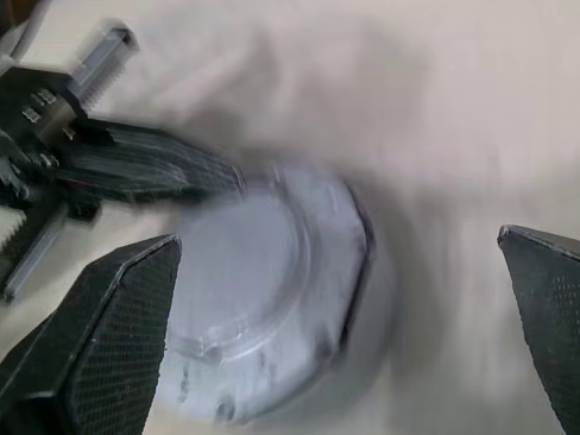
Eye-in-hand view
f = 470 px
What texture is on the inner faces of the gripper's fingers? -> A fine grid of small bumps
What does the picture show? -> A blurry, rounded grey-white object lies on a pale surface, with black gripper fingers at the edges and a black device with a long tapered part reaching over it.
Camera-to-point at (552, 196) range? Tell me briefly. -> Close to 16 cm.
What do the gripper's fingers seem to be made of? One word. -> Plastic
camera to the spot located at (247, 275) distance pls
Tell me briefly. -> The camera is 13 cm from the spot located at (247, 275).
